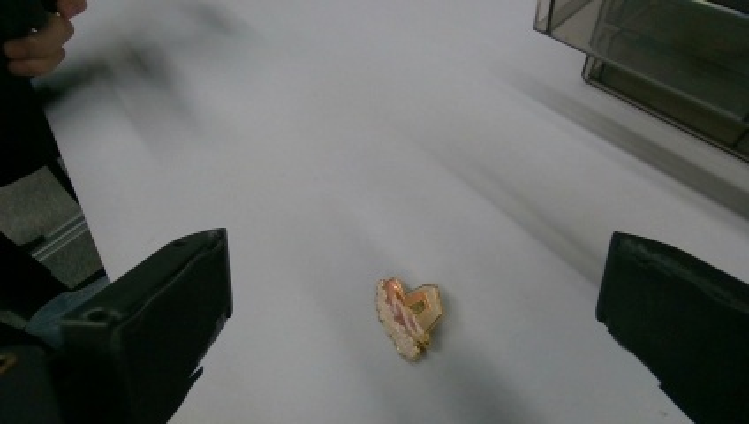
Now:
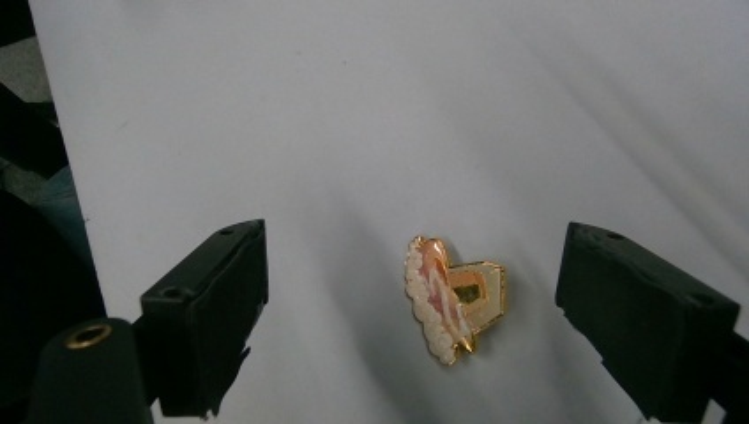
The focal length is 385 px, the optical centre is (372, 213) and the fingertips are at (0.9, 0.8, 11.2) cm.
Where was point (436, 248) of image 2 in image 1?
[394, 284]
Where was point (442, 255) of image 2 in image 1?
[399, 287]
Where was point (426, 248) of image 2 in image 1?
[388, 285]
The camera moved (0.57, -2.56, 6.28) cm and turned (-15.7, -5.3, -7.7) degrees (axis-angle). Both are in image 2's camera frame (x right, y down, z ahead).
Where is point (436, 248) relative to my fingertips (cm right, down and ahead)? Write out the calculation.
Match in image 1: (394, 284)
Lens distortion: small
With the camera's turn undone = (394, 284) rotated by (15.7, 5.3, 7.7) degrees = (427, 183)
Disparity in y = 183 - 248 = -65 px
Pixels from centre = 183 - 213 = -30 px
Depth = (focal length * move down - pixels from centre * move ahead) / disparity = (385 * (-2.56) - (-30) * 6.28) / (-65) = (-985.6 - (-188.4)) / (-65) = -797.2 / (-65) = 12.3 cm
Right of the camera = (x - centre x) * depth / focal length = (436 - 372) * 12.3 / 385 = 2.0 cm
Down from the camera = (y - centre y) * depth / focal length = (248 - 213) * 12.3 / 385 = 1.1 cm
Offset = (right, down, depth) - fingertips = (2.0, 1.1, 12.3) - (0.9, 0.8, 11.2) = (1.1, 0.3, 1.1) cm
Is that point where the fingertips would close? maybe
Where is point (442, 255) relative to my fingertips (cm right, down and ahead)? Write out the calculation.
Match in image 1: (399, 287)
Lens distortion: small
With the camera's turn undone = (399, 287) rotated by (15.7, 5.3, 7.7) degrees = (431, 186)
Disparity in y = 186 - 255 = -69 px
Pixels from centre = 186 - 213 = -27 px
Depth = (focal length * move down - pixels from centre * move ahead) / disparity = (385 * (-2.56) - (-27) * 6.28) / (-69) = (-985.6 - (-169.56)) / (-69) = -816.04 / (-69) = 11.8 cm
Right of the camera = (x - centre x) * depth / focal length = (442 - 372) * 11.8 / 385 = 2.1 cm
Down from the camera = (y - centre y) * depth / focal length = (255 - 213) * 11.8 / 385 = 1.3 cm
Offset = (right, down, depth) - fingertips = (2.1, 1.3, 11.8) - (0.9, 0.8, 11.2) = (1.2, 0.5, 0.6) cm
Is that point where the fingertips would close? yes
